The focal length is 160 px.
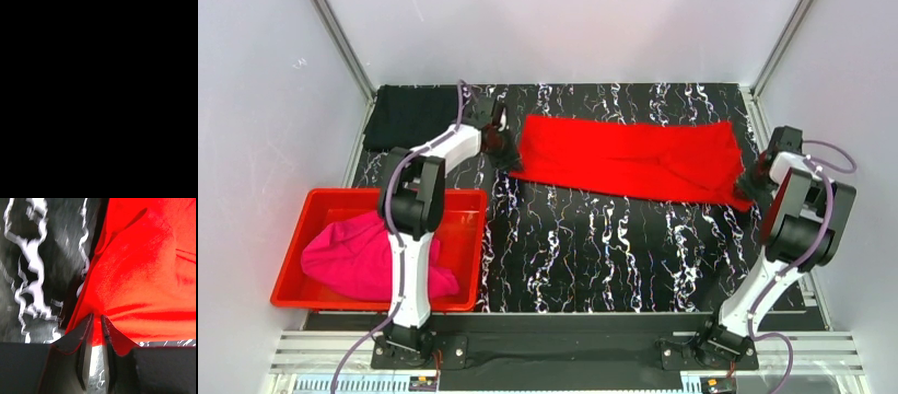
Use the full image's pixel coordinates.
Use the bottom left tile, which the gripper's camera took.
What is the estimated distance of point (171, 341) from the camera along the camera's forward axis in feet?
0.739

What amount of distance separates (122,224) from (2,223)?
8.1 cm

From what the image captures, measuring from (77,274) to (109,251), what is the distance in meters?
0.031

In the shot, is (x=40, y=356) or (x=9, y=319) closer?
(x=40, y=356)

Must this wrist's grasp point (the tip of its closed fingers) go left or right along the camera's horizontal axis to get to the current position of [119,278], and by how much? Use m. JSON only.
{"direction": "right", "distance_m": 0.021}

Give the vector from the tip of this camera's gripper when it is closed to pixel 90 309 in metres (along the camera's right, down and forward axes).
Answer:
(-0.005, -0.009, -0.004)

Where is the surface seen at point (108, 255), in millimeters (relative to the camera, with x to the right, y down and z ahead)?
(8, -32, 128)

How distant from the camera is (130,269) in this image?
0.463ft

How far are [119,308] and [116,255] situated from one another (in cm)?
5.4

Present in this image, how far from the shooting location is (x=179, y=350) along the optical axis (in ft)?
0.109

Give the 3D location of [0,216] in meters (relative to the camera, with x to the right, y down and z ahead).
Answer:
(-0.056, -0.045, 0.090)

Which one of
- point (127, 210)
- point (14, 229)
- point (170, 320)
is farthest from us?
point (170, 320)

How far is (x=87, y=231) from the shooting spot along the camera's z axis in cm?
11.5

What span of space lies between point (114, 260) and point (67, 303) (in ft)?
0.176

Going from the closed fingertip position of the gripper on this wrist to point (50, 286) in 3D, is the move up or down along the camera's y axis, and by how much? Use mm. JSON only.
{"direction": "up", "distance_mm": 28}

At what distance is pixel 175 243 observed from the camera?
5.66 inches

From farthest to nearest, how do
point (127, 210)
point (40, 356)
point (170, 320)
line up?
point (170, 320), point (127, 210), point (40, 356)

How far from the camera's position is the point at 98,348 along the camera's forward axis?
0.179m

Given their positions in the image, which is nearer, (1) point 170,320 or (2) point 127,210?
(2) point 127,210

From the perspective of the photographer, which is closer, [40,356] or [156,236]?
[40,356]

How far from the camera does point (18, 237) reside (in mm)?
98

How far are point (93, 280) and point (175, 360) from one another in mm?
106

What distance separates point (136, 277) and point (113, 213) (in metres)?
0.058

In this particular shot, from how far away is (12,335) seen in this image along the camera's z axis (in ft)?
0.415

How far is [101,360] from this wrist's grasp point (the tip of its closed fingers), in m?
0.070

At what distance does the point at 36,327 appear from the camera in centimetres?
13.3
